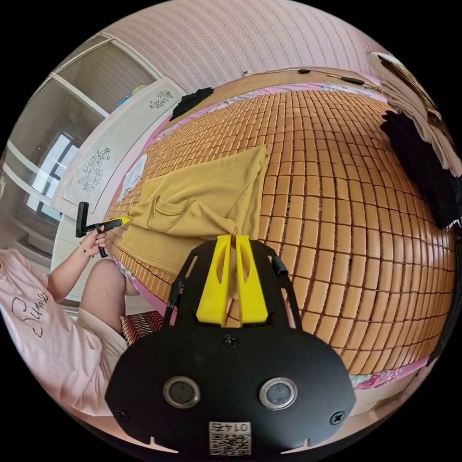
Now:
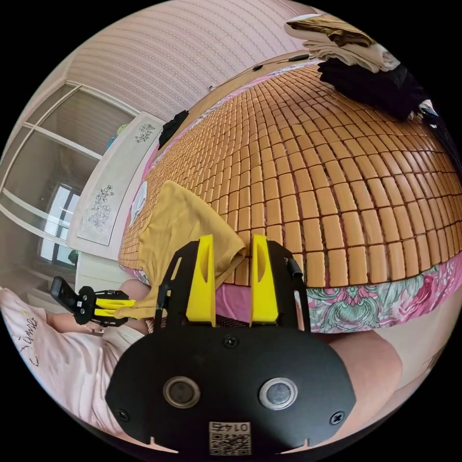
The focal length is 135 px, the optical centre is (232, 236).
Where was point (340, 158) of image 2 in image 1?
[370, 254]
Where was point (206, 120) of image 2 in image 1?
[231, 109]
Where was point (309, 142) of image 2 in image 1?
[349, 214]
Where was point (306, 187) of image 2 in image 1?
[326, 276]
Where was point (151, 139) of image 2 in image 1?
[165, 107]
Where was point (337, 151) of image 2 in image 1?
[372, 243]
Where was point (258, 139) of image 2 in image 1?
[292, 175]
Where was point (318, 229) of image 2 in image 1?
[317, 324]
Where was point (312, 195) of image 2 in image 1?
[327, 288]
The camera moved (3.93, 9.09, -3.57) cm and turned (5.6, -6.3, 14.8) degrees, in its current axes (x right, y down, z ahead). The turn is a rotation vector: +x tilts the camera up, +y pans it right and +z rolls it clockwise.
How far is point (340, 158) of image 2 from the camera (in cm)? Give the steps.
In image 1: (370, 254)
Lens distortion: too large to triangulate
Estimated depth ≈ 12.9 cm
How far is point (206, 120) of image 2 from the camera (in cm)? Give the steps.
In image 1: (231, 109)
Lens distortion: too large to triangulate
Estimated depth ≈ 52.5 cm
